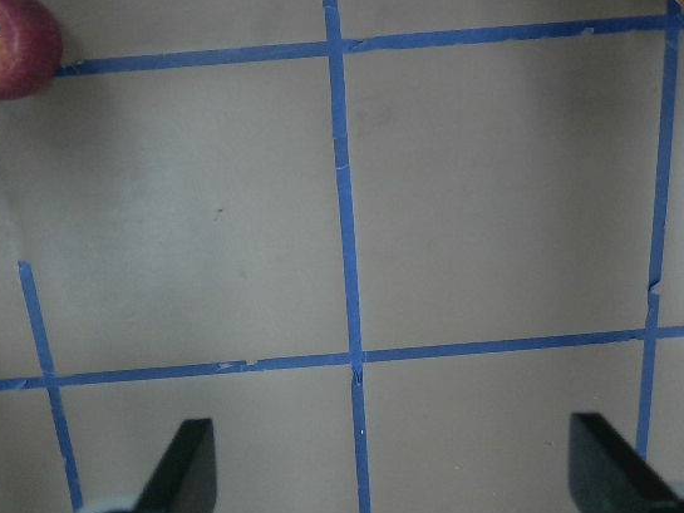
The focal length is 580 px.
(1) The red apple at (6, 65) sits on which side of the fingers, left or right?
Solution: left
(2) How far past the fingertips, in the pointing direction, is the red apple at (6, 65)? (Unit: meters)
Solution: 0.197 m
